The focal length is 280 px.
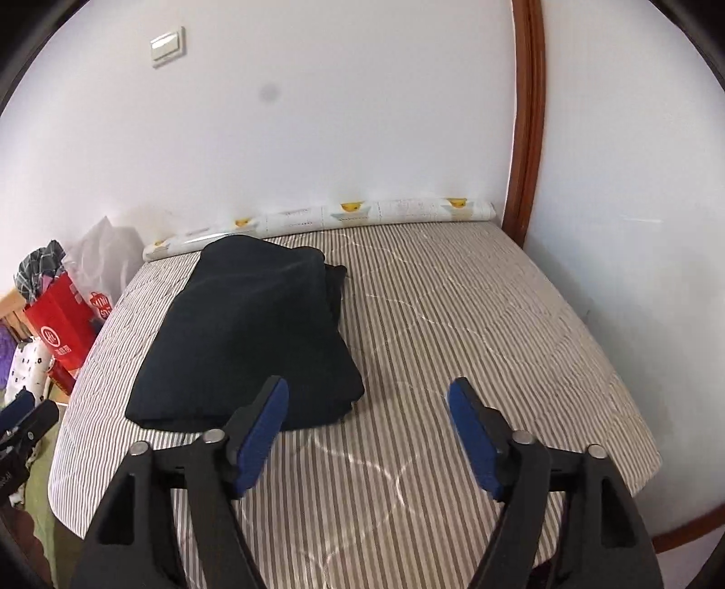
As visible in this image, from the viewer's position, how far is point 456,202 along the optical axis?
0.594 meters

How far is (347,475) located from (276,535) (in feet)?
0.308

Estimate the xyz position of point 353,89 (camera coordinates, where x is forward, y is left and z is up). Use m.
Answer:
(0.440, 0.025, 0.436)

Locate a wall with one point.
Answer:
(635, 226)

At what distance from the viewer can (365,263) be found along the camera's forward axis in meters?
0.486

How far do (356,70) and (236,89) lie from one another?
0.808 ft

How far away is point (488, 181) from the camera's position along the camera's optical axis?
0.598 metres

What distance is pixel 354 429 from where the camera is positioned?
0.267m

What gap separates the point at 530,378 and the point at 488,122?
561mm

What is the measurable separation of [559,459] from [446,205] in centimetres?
60.6

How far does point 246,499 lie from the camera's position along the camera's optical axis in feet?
0.667

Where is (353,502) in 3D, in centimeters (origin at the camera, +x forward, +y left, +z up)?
(20.9, 1.1, -17.9)

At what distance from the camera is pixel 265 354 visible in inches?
12.13

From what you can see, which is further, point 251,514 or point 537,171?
point 537,171

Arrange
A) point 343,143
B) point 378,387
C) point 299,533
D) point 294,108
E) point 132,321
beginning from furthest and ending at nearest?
point 343,143 > point 294,108 > point 132,321 > point 378,387 > point 299,533

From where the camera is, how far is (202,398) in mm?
264

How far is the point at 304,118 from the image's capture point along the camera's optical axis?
1.538 feet

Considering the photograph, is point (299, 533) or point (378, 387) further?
point (378, 387)
